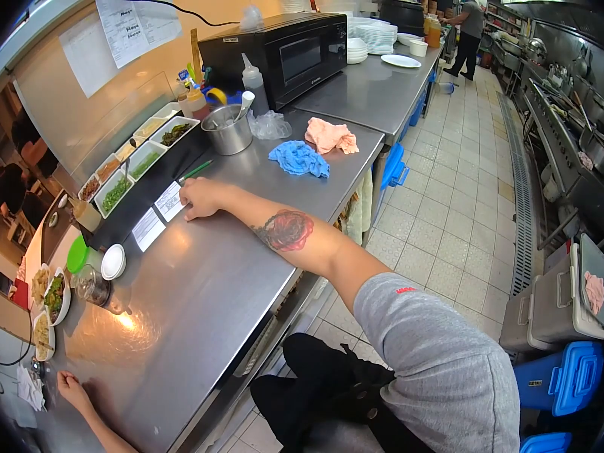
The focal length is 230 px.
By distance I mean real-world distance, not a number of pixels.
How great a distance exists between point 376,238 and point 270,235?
3.482 feet

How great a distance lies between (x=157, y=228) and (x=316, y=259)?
36.0 centimetres

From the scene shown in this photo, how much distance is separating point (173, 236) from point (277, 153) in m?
0.286

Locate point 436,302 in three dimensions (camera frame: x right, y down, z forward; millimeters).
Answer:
(141, 80, 207)

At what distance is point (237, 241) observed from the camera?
1.331 feet

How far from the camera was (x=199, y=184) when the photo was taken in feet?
1.306

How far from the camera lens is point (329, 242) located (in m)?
0.323

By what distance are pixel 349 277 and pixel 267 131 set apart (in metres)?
0.417

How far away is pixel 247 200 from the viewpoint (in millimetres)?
371

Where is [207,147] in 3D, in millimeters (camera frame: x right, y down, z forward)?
(-261, -218, 583)

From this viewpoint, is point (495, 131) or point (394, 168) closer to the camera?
point (394, 168)

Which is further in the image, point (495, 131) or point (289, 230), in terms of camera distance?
point (495, 131)

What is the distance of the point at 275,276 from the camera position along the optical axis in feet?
1.213

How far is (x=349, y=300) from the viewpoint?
28.0cm

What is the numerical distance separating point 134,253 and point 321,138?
495 mm

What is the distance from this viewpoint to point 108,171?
20.13 inches

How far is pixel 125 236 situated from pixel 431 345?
617mm

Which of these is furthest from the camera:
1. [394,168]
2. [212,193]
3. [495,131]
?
[495,131]

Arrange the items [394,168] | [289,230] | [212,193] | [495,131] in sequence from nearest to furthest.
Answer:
1. [289,230]
2. [212,193]
3. [394,168]
4. [495,131]

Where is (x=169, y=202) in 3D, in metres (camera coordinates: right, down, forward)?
(-0.314, -0.056, 0.488)

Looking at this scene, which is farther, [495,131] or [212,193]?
[495,131]

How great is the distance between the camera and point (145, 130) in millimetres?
569

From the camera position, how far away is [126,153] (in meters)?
0.531
